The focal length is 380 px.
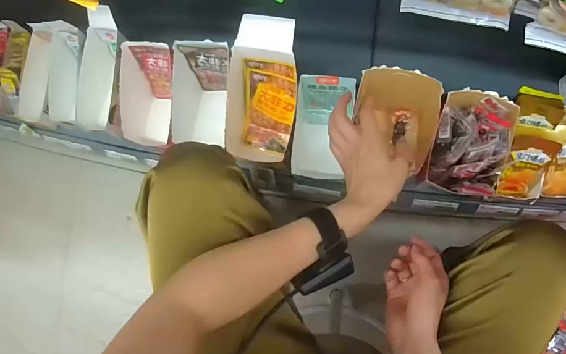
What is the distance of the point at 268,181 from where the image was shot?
633 mm

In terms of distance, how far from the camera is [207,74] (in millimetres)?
620

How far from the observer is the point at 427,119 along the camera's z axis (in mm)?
596

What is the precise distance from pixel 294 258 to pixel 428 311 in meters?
0.15

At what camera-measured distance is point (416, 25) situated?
616 mm

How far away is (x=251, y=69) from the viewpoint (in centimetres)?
57.5

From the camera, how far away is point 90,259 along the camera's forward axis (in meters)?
0.85

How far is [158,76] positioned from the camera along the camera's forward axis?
0.65 m

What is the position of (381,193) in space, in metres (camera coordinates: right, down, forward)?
(0.106, 0.019, 0.403)

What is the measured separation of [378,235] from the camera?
72.8 cm

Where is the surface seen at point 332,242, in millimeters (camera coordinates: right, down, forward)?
(48, 66, 376)

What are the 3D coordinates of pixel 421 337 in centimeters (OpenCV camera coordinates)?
(13.7, 17.2, 35.2)

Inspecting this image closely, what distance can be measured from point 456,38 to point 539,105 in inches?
9.23

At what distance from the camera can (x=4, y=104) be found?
65.4cm
